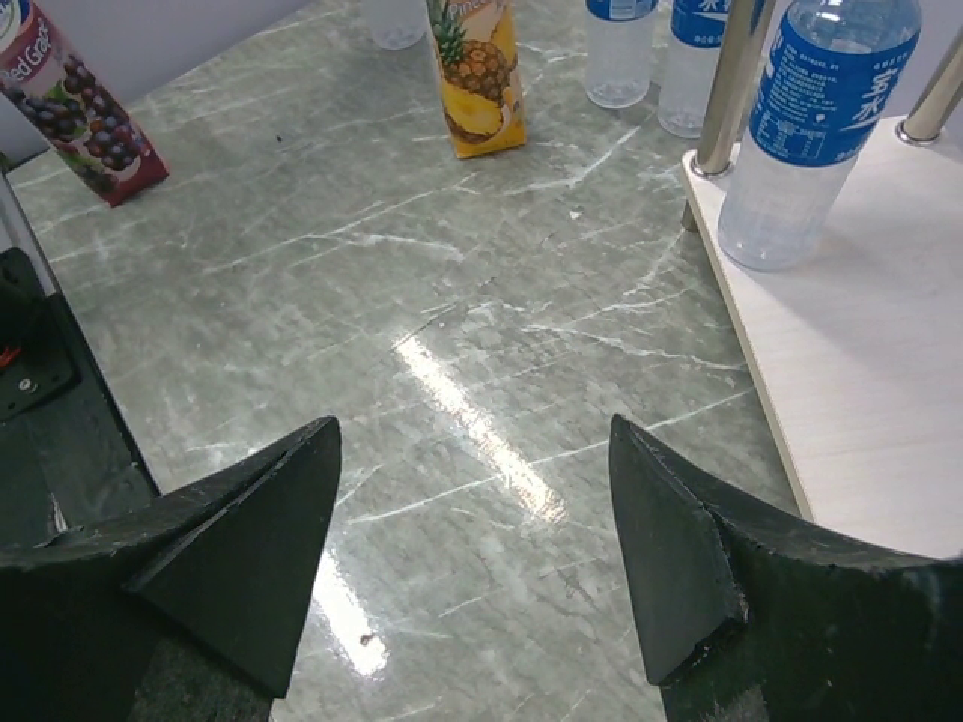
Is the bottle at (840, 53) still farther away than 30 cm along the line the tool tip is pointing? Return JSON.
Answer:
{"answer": false}
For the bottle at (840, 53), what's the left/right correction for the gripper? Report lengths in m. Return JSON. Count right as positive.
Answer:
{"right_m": 0.167}
